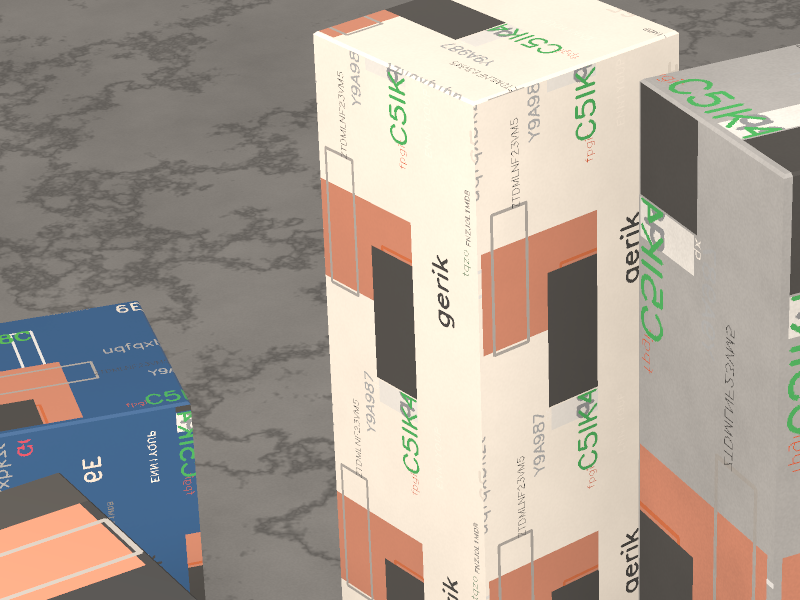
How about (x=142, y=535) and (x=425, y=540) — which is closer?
(x=425, y=540)

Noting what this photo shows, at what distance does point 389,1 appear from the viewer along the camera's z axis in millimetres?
1403

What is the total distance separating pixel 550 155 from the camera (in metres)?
0.794

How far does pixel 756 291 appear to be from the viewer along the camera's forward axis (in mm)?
738

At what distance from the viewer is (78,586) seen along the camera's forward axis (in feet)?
1.812

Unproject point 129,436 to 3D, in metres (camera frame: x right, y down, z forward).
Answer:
(-0.082, 0.041, 0.896)

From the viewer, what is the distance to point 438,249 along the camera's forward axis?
0.803 m

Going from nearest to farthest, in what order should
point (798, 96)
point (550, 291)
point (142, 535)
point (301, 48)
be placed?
point (798, 96) < point (550, 291) < point (142, 535) < point (301, 48)

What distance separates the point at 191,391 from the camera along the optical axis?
106.4 centimetres

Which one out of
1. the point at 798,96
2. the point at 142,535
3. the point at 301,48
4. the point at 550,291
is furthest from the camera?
the point at 301,48

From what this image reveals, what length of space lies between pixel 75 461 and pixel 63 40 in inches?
20.12

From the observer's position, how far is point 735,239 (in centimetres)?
74.2

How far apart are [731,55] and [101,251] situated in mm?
323

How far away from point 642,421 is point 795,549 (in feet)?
0.226

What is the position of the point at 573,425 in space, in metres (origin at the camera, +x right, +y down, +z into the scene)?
(0.049, 0.035, 0.837)

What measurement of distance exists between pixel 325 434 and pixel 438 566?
0.186 m

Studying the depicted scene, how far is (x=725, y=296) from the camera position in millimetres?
753

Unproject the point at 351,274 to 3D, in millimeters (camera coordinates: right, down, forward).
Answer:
(-14, -7, 841)

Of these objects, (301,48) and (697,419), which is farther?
(301,48)

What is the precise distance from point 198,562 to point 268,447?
11.0 centimetres

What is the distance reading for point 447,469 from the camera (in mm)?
833

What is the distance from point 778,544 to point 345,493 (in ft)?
0.545
